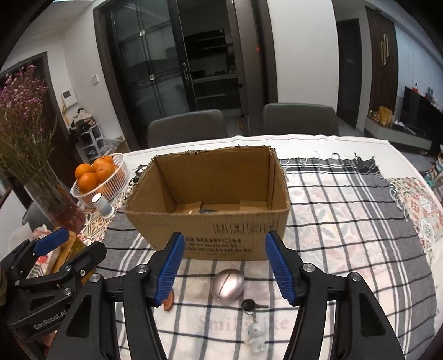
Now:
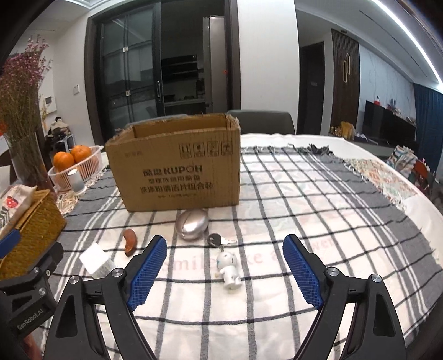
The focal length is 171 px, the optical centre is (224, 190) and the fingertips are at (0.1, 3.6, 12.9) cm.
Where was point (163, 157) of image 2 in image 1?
[195, 231]
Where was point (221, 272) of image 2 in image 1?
[250, 342]
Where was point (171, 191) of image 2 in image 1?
[205, 251]
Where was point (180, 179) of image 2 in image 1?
[216, 246]
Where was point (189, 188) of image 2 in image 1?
[226, 251]
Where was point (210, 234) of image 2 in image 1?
[245, 299]
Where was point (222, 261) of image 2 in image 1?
[252, 333]
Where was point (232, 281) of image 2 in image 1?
[258, 350]
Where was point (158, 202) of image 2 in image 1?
[193, 255]
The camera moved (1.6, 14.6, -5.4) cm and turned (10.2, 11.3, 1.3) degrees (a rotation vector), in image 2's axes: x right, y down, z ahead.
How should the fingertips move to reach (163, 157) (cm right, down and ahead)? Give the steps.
In image 1: (195, 231)
Lens distortion: small
With the camera's turn undone = (195, 231) rotated by (-10.2, -11.3, -1.3) degrees = (157, 270)
Parallax in y = 270 - 157 = 113 px
Pixels from centre = 270 - 190 = 80 px
Depth = (focal length * move down - pixels from centre * move ahead) / parallax = (171 * 14.6 - 80 * (-5.4)) / 113 = (2496.6 - (-432)) / 113 = 2928.6 / 113 = 25.9 cm
Right of the camera ~ -9.8 cm
Down from the camera ~ -5.3 cm
Offset = (right, down, depth) - fingertips = (-9.8, -5.3, 25.9) - (0.1, 3.6, 12.9) = (-9.9, -8.9, 13.0) cm
Would closing now pinch that exact spot? no
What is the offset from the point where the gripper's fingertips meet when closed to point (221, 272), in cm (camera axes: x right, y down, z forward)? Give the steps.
In image 1: (250, 342)
Lens distortion: too large to triangulate
Depth by eye ~ 18.9 cm
Right of the camera ~ -0.3 cm
Down from the camera ~ 9.9 cm
Offset = (right, down, depth) - fingertips = (-0.3, 9.9, 18.9) - (0.1, 3.6, 12.9) = (-0.4, 6.3, 6.0) cm
Would closing now pinch that exact spot? no
